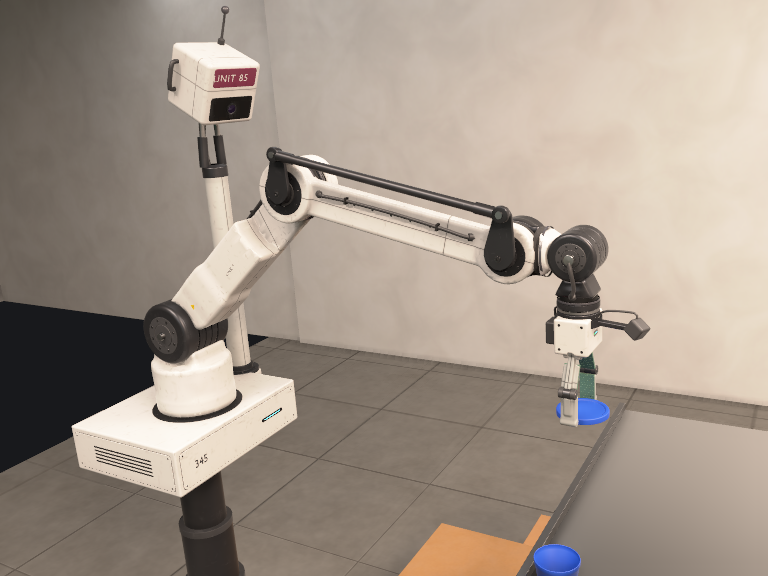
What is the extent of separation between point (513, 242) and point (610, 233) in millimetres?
3033

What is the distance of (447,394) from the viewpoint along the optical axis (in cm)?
417.6

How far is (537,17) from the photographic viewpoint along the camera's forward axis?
12.498 ft

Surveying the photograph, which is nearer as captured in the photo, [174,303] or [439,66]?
[174,303]

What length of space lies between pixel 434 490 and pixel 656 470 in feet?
5.85

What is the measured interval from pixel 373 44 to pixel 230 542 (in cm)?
331.9

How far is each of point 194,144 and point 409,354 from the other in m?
2.16

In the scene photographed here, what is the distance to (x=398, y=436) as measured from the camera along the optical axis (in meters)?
3.72

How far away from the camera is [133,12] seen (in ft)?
17.12

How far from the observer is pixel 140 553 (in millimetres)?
2903

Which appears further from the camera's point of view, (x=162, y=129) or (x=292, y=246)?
(x=162, y=129)

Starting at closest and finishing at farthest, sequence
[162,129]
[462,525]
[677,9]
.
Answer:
[462,525] → [677,9] → [162,129]

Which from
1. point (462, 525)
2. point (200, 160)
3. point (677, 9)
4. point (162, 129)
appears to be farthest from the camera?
point (162, 129)

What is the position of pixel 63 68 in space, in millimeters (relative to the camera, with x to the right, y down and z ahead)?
(-2496, -1710, 5730)

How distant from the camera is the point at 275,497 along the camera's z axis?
3.24 meters

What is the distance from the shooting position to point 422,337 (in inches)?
184.40

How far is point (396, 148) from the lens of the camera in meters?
4.42

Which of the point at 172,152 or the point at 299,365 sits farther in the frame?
the point at 172,152

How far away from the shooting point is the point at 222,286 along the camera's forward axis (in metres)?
1.43

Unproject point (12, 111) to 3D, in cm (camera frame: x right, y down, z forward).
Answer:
(-312.0, -148.2, 617.7)

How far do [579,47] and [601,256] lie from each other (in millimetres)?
3010

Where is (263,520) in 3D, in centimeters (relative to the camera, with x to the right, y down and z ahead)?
(-50.2, 97.0, 306.7)

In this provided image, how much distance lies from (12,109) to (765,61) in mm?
5632
